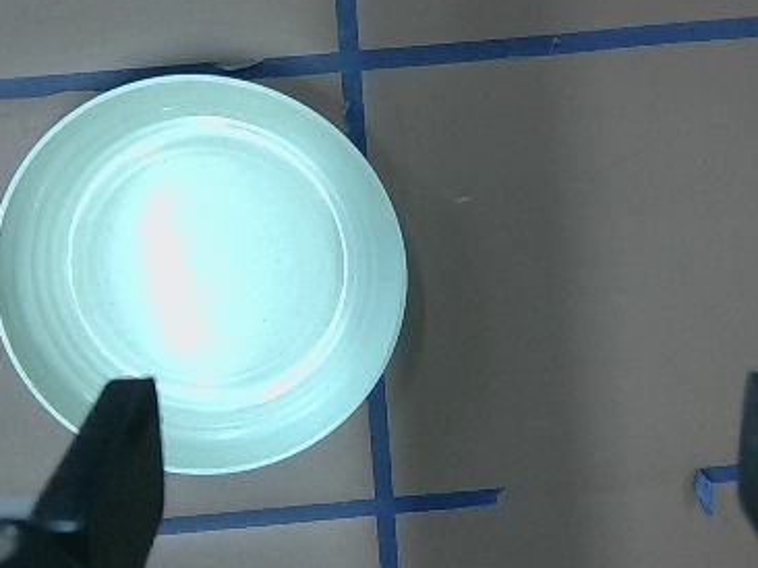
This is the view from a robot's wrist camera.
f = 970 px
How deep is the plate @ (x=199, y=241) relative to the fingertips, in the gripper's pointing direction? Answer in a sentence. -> The axial distance from the jaws to the plate @ (x=199, y=241) is 312 mm.
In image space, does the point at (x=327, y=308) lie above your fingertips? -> Yes.
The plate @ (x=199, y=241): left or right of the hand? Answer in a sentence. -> Relative to the end effector, the plate @ (x=199, y=241) falls on the left.
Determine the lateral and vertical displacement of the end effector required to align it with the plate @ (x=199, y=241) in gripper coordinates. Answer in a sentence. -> To line the gripper up with the plate @ (x=199, y=241) in its own frame, it should move 107 mm to the left and 64 mm down.
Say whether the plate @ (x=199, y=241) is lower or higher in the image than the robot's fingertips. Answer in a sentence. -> In the image, the plate @ (x=199, y=241) appears higher than the robot's fingertips.
